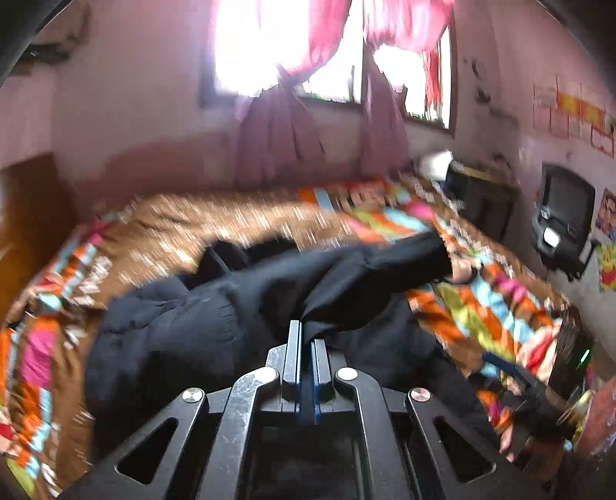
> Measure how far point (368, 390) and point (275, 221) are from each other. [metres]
0.619 meters
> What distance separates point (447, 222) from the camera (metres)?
0.959 meters
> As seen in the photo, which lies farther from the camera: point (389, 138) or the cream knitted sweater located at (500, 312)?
not in this picture
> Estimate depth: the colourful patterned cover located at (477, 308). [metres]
0.534 meters
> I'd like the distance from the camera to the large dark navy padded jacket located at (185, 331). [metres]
0.131 meters
